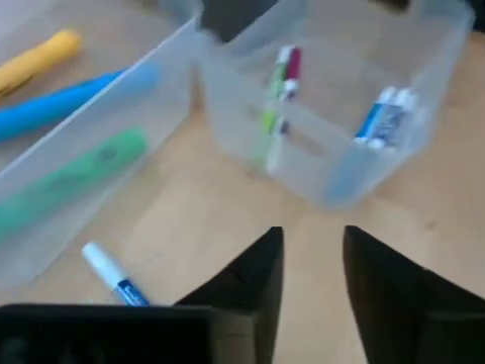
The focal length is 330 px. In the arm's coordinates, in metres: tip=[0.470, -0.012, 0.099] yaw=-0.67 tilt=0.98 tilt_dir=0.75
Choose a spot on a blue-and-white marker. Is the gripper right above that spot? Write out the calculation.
Blue-and-white marker: pixel (114, 278)
Spot straight below the gripper: (253, 315)
Error right in the image ≈ -0.080 m
Error up in the image ≈ 0.016 m
Image right, in the arm's axes = (cos(yaw), sin(yaw)) = (cos(-0.67), sin(-0.67)) = (0.784, -0.621)
Image up, in the arm's axes = (-sin(yaw), cos(yaw)) = (0.621, 0.784)
Move = error right * image right + error up * image up = -0.080 * (0.784, -0.621) + 0.016 * (0.621, 0.784) = (-0.053, 0.062) m
Goal = tip + move = (0.470, -0.012) + (-0.053, 0.062) = (0.417, 0.050) m
Distance to move = sqrt((-0.053)^2 + 0.062^2) = 0.082 m
Lined up (within 0.02 m)? 0.082 >= 0.02, so no
